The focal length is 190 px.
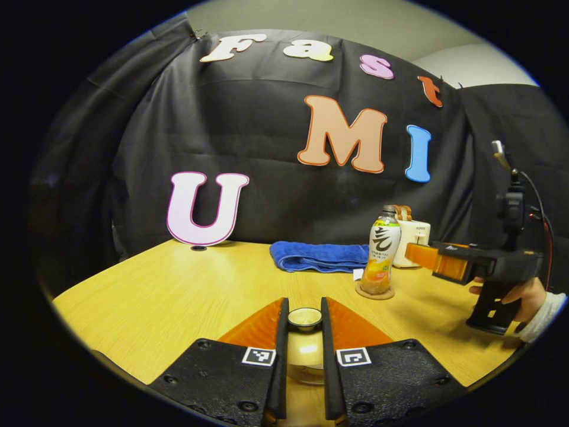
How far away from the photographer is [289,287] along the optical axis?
328 mm

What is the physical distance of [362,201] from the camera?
625 millimetres

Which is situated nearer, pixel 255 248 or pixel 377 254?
pixel 377 254

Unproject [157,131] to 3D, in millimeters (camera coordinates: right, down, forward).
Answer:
(-474, -333, 517)

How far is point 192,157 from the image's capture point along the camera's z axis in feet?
1.90

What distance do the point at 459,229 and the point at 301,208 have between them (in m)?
0.70

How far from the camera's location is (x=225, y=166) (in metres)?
0.59

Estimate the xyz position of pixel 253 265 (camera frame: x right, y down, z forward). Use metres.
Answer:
(-0.075, 0.139, 0.428)

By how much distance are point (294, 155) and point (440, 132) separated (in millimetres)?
747

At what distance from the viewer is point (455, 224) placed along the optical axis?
556 millimetres

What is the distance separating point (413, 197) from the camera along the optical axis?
24.61 inches

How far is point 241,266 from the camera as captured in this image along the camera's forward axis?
41.6 centimetres

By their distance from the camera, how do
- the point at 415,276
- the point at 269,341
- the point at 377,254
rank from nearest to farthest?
the point at 269,341
the point at 377,254
the point at 415,276

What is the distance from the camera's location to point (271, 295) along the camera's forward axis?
29.2 centimetres

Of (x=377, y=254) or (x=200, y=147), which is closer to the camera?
(x=377, y=254)

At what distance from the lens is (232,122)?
1.883 feet

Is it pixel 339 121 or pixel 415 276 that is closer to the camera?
pixel 415 276

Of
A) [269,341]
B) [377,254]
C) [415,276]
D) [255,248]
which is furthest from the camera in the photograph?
[255,248]

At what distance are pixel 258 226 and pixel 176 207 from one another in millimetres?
289

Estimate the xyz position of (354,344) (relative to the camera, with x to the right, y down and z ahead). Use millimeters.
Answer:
(35, 80, 74)

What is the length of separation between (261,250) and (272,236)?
88 mm

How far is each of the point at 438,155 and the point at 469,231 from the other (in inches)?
16.56

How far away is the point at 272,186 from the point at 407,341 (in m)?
0.58
